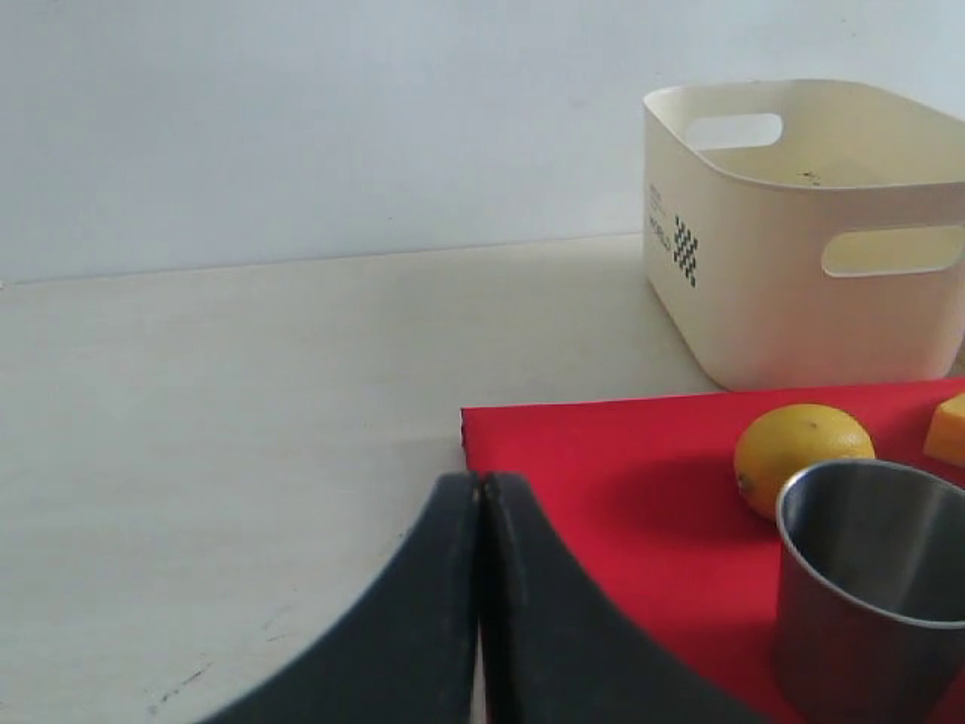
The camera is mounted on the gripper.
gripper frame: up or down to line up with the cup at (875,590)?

It's down in the gripper's frame.

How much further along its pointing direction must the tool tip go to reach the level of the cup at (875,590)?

About 14.2 centimetres.

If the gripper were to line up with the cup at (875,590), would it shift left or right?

Confirmed: right.

